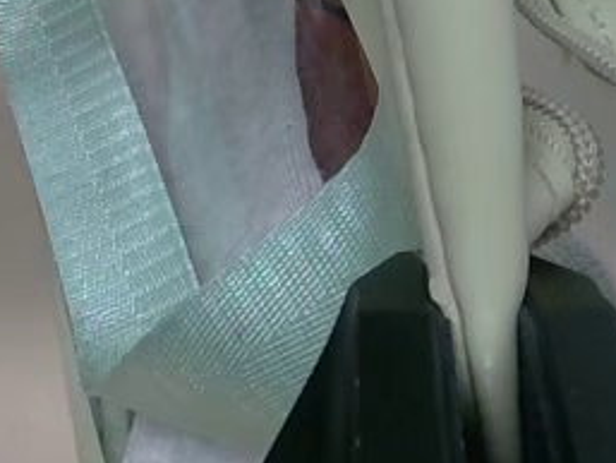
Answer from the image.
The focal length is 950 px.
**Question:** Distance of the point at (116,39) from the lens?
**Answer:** Close to 176mm.

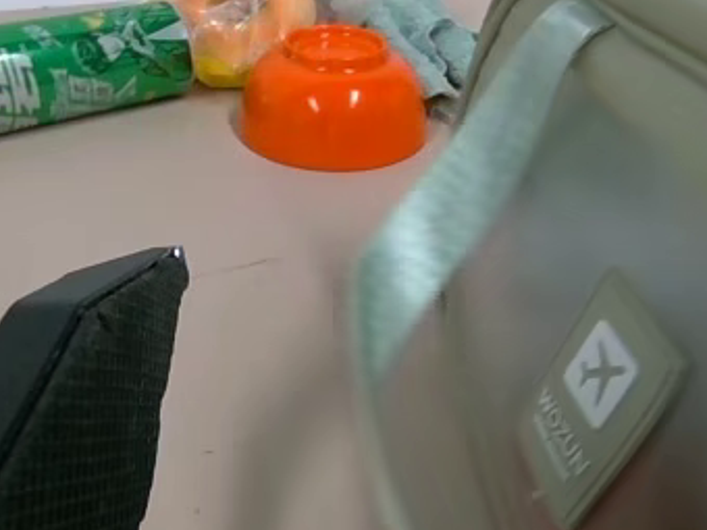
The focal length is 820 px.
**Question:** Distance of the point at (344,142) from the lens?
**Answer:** Close to 430mm.

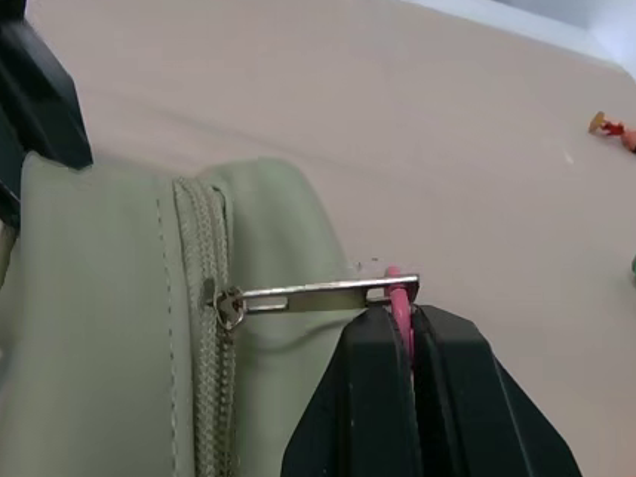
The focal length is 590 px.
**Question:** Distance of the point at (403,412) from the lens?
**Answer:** Close to 67mm.

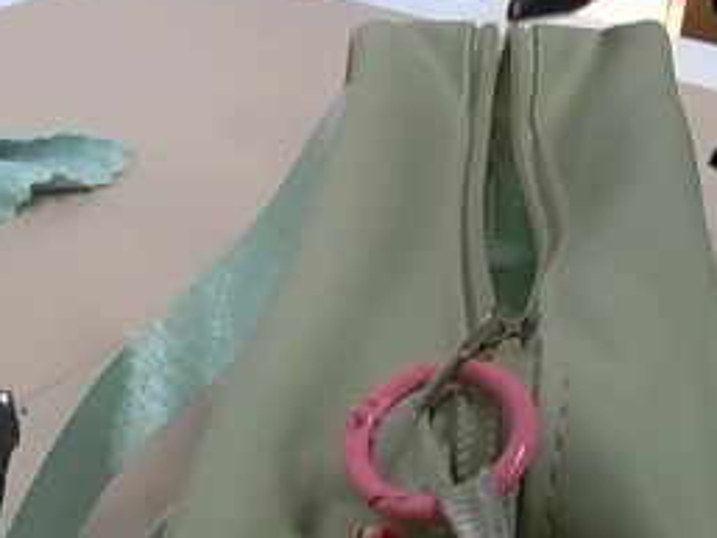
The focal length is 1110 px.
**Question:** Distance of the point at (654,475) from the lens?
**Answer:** Close to 123mm.

